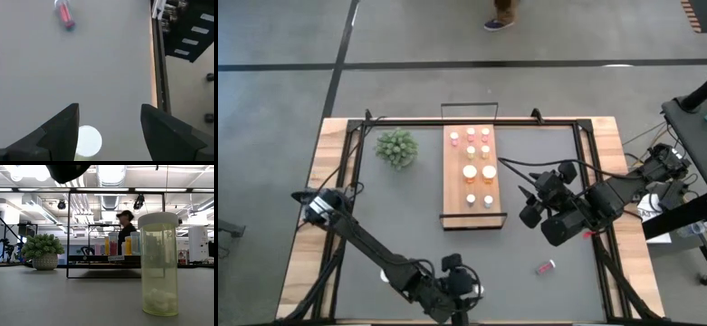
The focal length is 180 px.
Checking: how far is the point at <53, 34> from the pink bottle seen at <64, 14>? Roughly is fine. approximately 4 cm
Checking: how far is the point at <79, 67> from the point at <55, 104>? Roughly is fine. approximately 6 cm
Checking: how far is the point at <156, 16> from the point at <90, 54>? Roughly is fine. approximately 15 cm
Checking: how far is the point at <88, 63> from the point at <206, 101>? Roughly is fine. approximately 100 cm
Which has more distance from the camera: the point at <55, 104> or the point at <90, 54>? the point at <90, 54>
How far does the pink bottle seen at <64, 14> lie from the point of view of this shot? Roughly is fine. approximately 28 cm
